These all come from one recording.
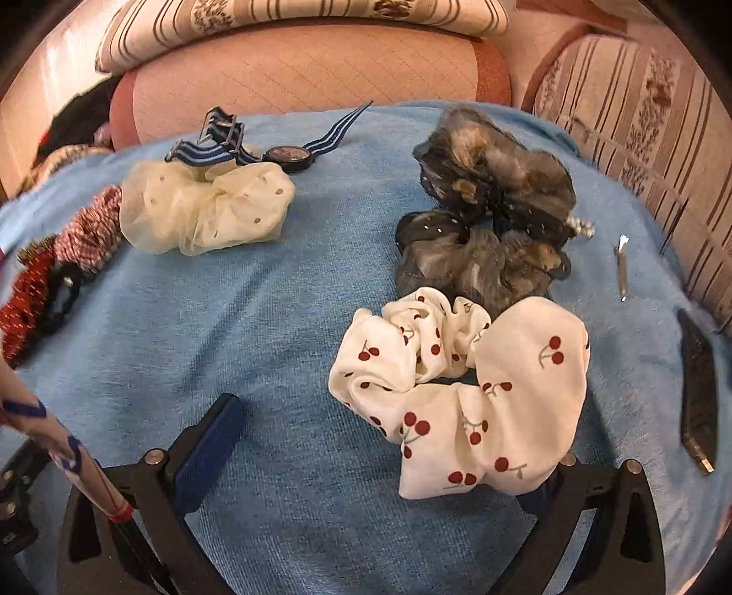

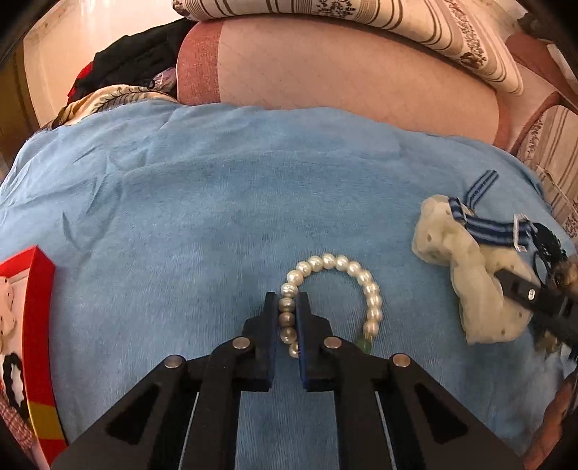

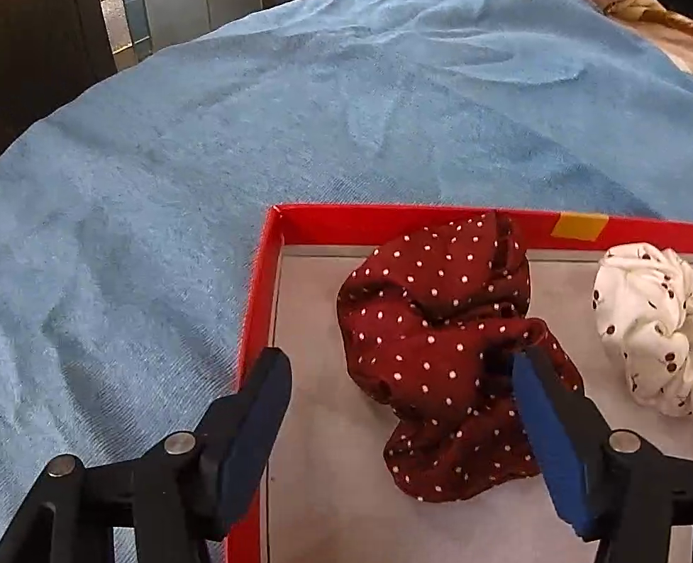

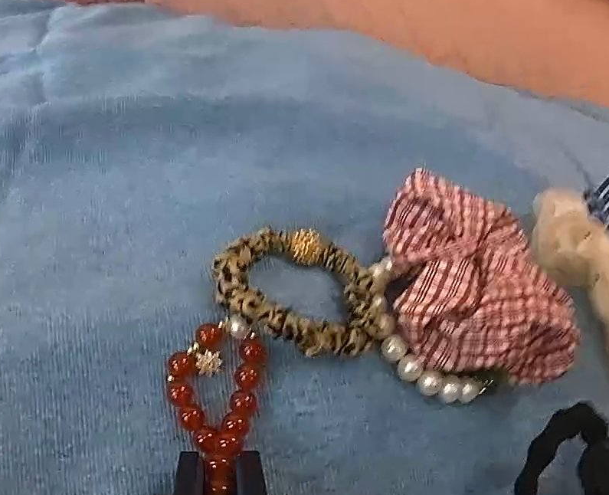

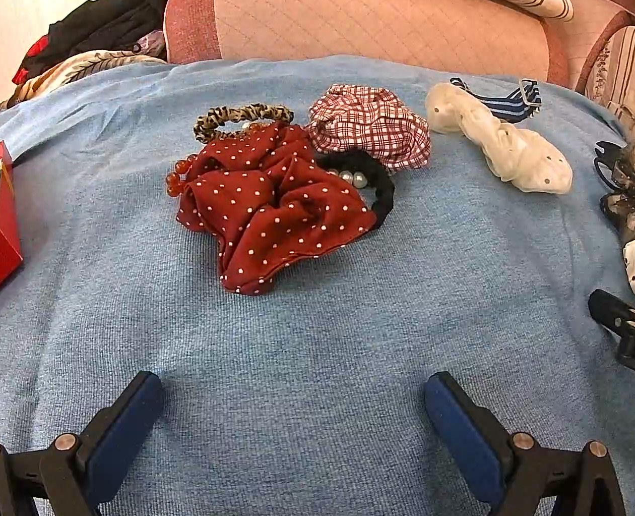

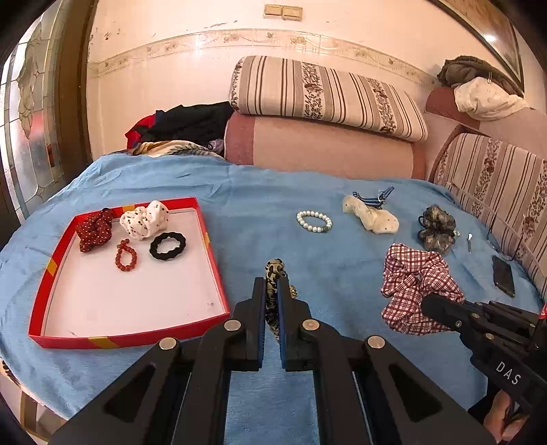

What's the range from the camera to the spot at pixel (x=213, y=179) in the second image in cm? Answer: 17.4 cm
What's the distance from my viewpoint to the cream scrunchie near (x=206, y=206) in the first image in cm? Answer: 13.0 cm
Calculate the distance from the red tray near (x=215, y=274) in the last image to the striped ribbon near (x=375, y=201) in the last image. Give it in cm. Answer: 35.6 cm
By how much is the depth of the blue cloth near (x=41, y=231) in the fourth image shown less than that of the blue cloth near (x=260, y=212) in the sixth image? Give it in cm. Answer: 24.7 cm
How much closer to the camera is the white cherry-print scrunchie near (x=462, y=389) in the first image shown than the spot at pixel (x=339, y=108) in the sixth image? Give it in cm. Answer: 49.6 cm
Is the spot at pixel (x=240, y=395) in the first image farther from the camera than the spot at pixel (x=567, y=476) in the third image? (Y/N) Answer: Y
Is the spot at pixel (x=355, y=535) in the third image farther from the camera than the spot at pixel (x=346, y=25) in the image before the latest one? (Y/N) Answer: N
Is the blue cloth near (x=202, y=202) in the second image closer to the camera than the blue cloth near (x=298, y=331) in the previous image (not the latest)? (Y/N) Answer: N
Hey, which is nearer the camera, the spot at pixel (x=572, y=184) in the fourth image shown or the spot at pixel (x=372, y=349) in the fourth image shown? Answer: The spot at pixel (x=372, y=349) in the fourth image shown
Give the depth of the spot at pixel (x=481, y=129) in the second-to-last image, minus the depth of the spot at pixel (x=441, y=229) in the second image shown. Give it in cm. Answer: 5.2 cm
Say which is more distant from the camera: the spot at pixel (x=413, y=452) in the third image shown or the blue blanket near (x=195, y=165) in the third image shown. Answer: The blue blanket near (x=195, y=165) in the third image shown
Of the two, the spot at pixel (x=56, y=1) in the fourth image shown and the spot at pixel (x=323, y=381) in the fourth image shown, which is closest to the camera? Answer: The spot at pixel (x=323, y=381) in the fourth image shown
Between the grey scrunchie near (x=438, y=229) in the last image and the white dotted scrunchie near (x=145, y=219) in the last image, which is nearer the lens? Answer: The white dotted scrunchie
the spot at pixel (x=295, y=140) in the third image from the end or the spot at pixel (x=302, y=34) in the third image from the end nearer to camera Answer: The spot at pixel (x=295, y=140) in the third image from the end
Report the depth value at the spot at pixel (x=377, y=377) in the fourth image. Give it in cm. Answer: 15.7 cm
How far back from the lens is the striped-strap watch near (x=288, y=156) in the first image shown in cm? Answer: 19.6 cm
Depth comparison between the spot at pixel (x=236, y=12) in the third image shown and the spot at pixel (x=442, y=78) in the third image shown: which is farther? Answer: The spot at pixel (x=236, y=12) in the third image shown
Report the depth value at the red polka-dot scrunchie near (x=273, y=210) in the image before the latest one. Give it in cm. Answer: 11.4 cm
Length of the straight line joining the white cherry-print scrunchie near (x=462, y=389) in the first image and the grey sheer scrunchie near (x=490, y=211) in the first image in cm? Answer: 9.3 cm
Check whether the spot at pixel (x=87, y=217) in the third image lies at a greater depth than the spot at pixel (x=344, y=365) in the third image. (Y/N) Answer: Y
